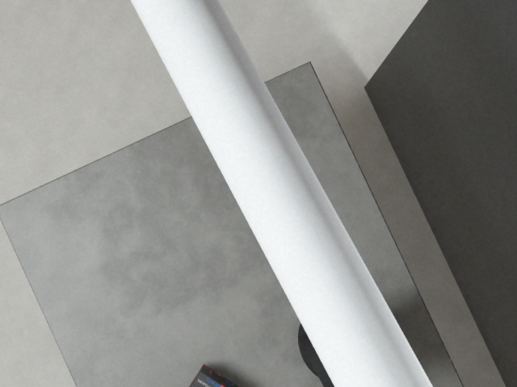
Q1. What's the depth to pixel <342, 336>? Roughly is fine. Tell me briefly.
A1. Pixel <342, 336> sits about 0.8m away.

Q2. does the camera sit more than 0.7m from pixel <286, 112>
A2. yes

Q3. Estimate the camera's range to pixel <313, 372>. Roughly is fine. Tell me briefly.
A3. About 1.3m.

